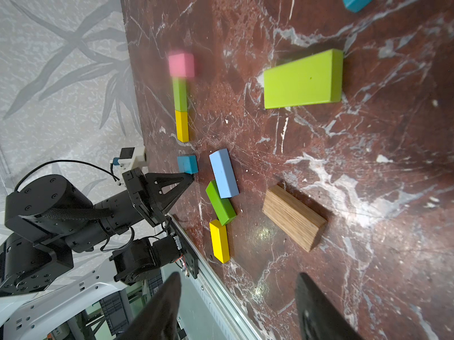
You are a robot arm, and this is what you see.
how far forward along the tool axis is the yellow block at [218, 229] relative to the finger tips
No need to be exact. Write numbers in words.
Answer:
Seventeen centimetres
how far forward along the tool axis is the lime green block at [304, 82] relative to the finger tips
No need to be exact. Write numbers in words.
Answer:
Nine centimetres
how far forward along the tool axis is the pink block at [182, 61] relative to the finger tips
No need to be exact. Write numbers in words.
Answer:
Twenty-five centimetres
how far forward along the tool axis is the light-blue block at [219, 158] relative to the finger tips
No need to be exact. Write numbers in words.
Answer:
Seventeen centimetres
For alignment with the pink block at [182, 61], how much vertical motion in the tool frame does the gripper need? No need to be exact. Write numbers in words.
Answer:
Ten centimetres up
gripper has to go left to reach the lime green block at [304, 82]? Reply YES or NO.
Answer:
NO
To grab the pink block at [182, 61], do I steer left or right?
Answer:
Left
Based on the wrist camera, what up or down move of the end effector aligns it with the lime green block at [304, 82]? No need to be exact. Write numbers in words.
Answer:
Eight centimetres up
